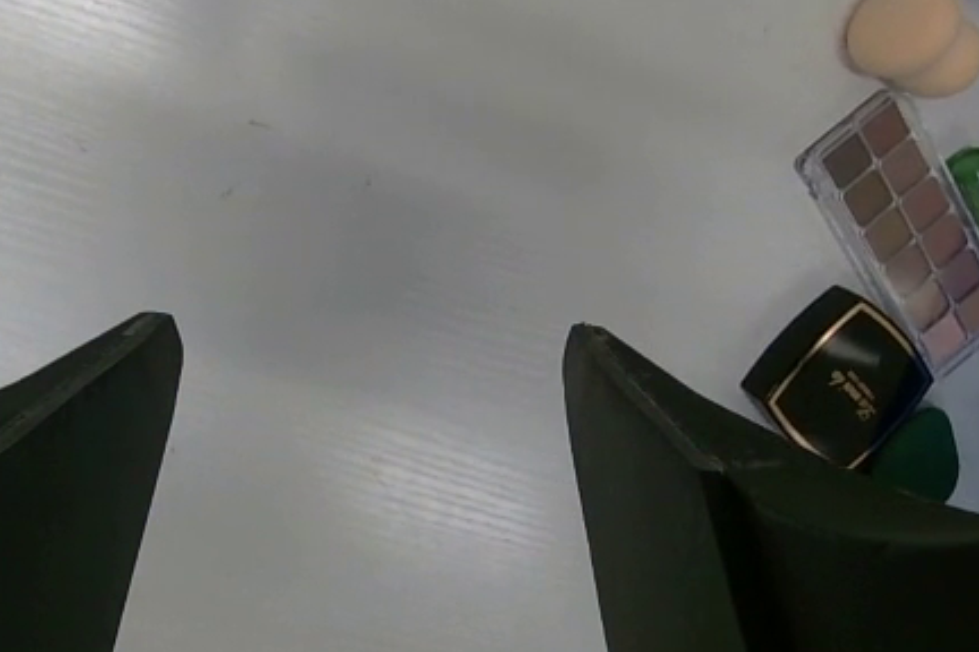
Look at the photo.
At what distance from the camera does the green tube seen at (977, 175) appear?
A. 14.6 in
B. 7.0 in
A
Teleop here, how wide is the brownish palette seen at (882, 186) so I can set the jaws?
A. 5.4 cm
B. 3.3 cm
A
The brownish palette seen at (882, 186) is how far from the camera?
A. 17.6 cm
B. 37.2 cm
B
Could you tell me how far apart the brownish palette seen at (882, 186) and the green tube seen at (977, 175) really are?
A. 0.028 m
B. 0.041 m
B
